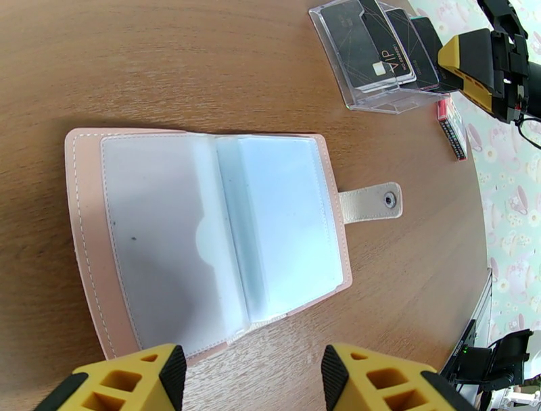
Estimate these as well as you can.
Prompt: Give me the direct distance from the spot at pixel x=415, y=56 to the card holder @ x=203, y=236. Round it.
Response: 23cm.

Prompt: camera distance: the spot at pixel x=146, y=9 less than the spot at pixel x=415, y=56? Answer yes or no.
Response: Yes.

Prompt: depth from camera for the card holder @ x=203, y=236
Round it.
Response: 13cm.

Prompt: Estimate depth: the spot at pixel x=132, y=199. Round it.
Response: 11cm.

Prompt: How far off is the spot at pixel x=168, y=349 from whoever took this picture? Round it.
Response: 8cm.

